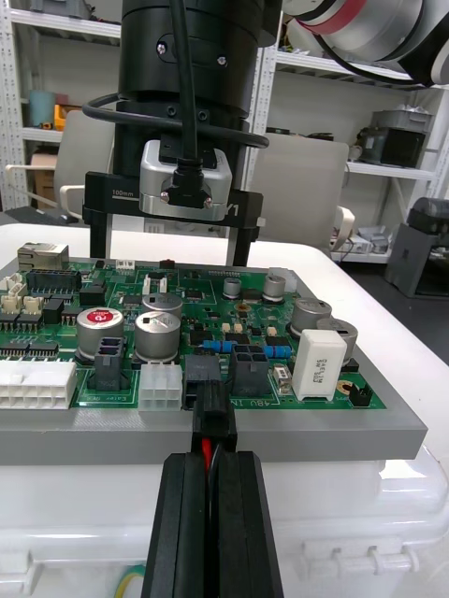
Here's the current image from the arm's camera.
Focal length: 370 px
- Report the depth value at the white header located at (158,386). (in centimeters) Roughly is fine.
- 12 centimeters
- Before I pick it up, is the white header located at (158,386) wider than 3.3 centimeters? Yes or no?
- no
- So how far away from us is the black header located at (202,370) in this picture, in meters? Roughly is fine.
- 0.13 meters
